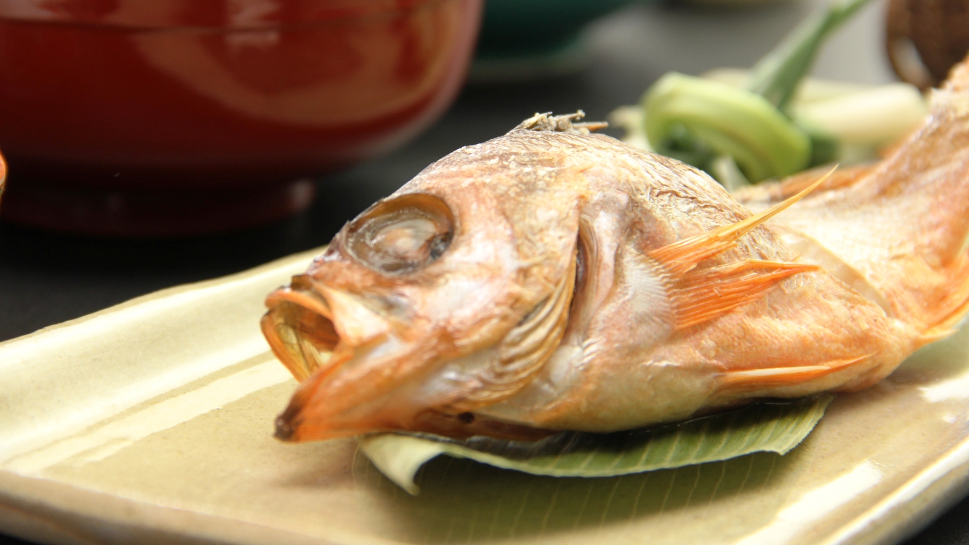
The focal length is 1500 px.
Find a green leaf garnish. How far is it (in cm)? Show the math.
Location: (610, 446)
Edges: (373, 462), (823, 415)
Span in pixels = √((823 - 373)² + (462 - 415)²) = 452 px
Actual span ≈ 10.5 cm
Depth = focal length × actual span / span in pixels = 1500 × 10.5 / 452 = 34.8 cm
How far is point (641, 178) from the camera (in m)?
0.356
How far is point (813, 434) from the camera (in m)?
0.369
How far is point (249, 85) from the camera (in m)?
0.483
